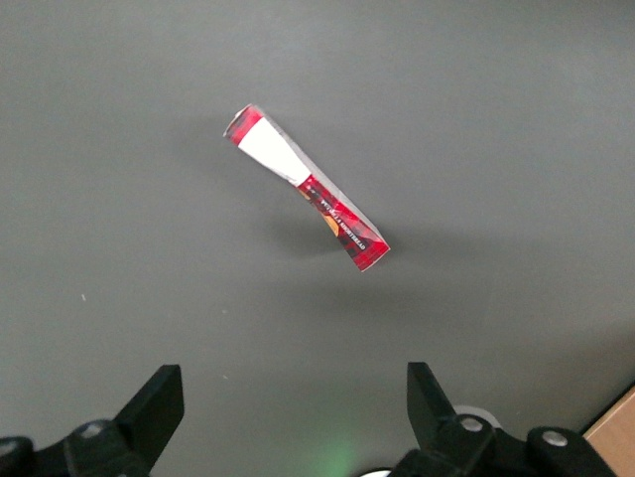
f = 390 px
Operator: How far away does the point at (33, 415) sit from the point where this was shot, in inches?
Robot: 24.7 inches
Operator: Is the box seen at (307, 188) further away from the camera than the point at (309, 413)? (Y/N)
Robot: N
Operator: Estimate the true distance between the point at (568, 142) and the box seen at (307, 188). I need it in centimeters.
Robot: 34.8 centimeters
